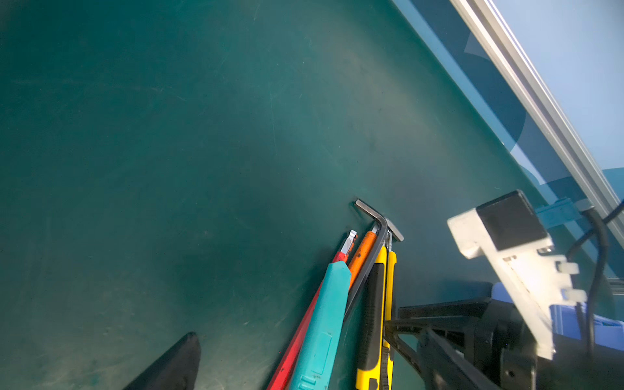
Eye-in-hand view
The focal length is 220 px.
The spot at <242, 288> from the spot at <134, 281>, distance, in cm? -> roughly 6.7 cm
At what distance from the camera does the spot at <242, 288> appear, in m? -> roughly 0.166 m
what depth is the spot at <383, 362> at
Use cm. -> roughly 18.1 cm
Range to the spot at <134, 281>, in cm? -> roughly 13.8 cm
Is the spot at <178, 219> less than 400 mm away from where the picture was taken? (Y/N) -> Y
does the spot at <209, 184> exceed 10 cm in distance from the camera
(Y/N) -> Y
